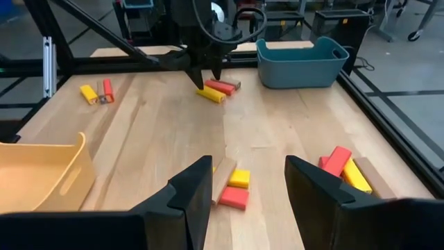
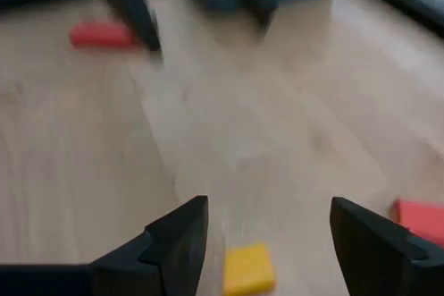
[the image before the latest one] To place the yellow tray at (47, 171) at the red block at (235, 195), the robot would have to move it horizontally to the right in the image.
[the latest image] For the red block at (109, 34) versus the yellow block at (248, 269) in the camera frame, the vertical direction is up.
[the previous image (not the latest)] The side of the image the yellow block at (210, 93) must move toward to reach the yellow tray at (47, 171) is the left.
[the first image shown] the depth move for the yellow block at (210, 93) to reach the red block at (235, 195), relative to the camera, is closer
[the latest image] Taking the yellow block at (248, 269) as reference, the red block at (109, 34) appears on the left side in the photo.
